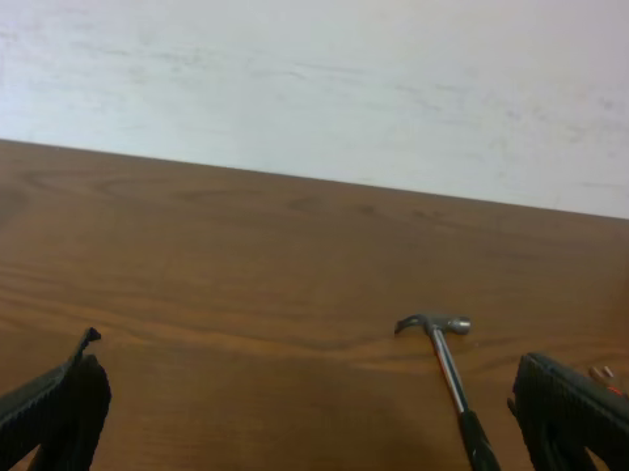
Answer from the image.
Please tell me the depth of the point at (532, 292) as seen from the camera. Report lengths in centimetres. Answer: 44.7
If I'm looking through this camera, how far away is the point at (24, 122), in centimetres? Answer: 57.4
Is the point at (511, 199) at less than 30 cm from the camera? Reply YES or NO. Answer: NO
